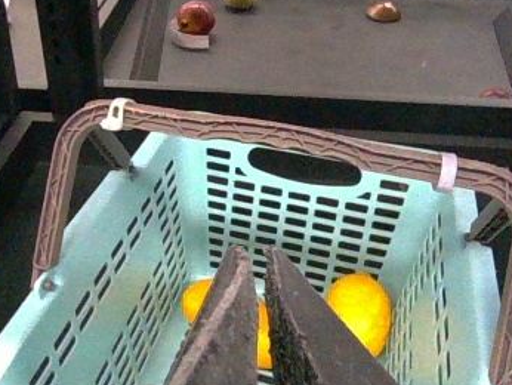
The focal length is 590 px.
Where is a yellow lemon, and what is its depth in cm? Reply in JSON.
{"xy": [357, 298], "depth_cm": 53.9}
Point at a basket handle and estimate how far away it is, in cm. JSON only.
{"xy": [449, 172], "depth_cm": 31.0}
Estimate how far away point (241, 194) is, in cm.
59.0
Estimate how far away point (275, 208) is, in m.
0.587
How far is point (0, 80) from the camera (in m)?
0.834
